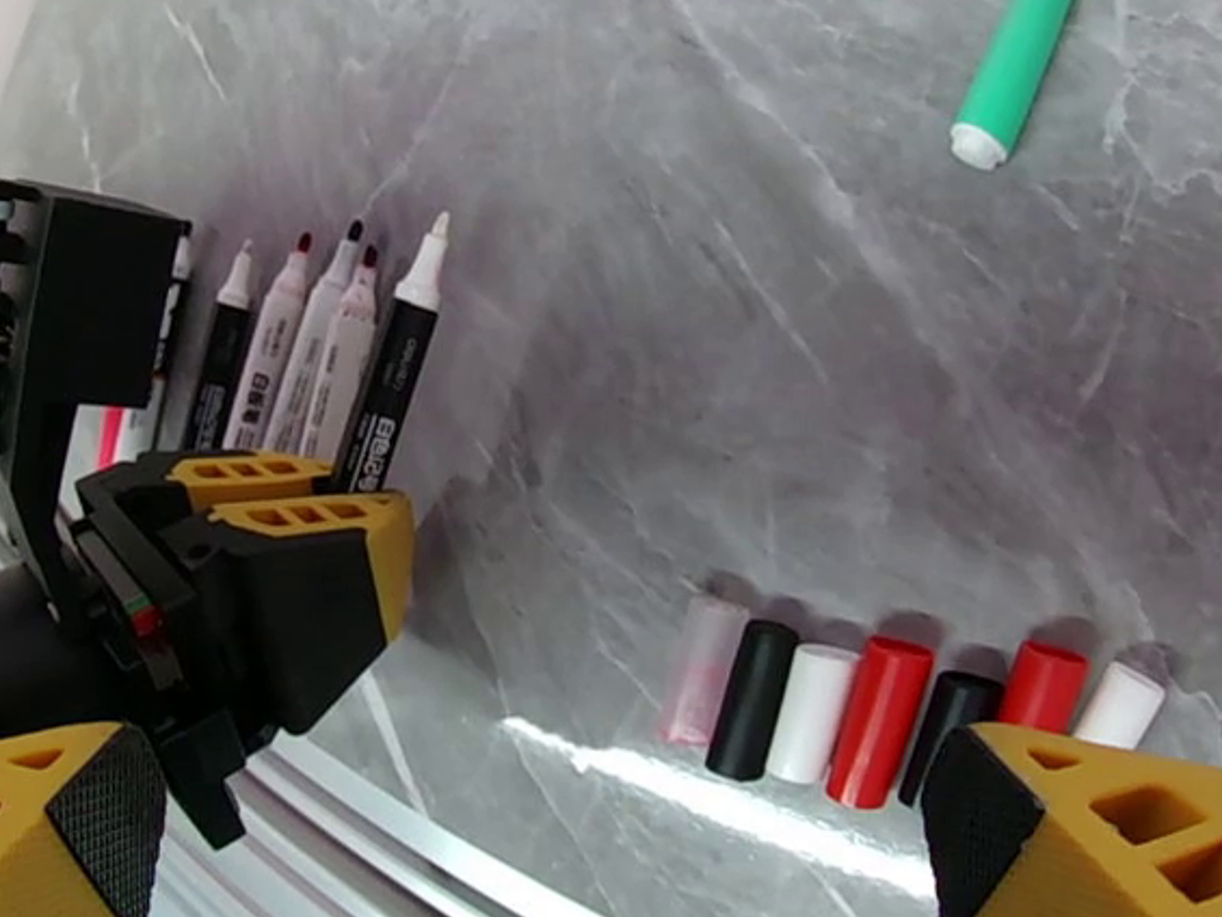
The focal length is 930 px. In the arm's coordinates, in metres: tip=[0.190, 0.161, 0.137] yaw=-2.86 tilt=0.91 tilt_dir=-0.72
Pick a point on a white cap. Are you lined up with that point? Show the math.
White cap: pixel (818, 686)
Spot straight below the gripper: (859, 669)
Offset right in the picture: about -0.010 m
Offset up in the picture: about -0.005 m
Picture right, in the arm's axes = (cos(yaw), sin(yaw)) = (cos(-2.86), sin(-2.86)) = (-0.961, -0.278)
Picture up, in the arm's axes = (-sin(yaw), cos(yaw)) = (0.278, -0.961)
Move = offset right * picture right + offset up * picture up = -0.010 * (-0.961, -0.278) + (-0.005) * (0.278, -0.961) = (0.008, 0.008) m
Goal = tip + move = (0.190, 0.161) + (0.008, 0.008) = (0.198, 0.169) m
Distance to move = sqrt(0.008^2 + 0.008^2) = 0.011 m
Lined up (within 0.02 m)? 0.011 < 0.02, so yes
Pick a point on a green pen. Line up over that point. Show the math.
Green pen: pixel (1011, 74)
Spot straight below the gripper: (859, 669)
Offset right in the picture: about 0.051 m
Offset up in the picture: about 0.131 m
Picture right, in the arm's axes = (cos(yaw), sin(yaw)) = (cos(-2.86), sin(-2.86)) = (-0.961, -0.278)
Picture up, in the arm's axes = (-sin(yaw), cos(yaw)) = (0.278, -0.961)
Move = offset right * picture right + offset up * picture up = 0.051 * (-0.961, -0.278) + 0.131 * (0.278, -0.961) = (-0.013, -0.140) m
Goal = tip + move = (0.190, 0.161) + (-0.013, -0.140) = (0.177, 0.021) m
Distance to move = sqrt((-0.013)^2 + (-0.140)^2) = 0.141 m
Lined up to begin with (within 0.02 m)? 0.141 >= 0.02, so no
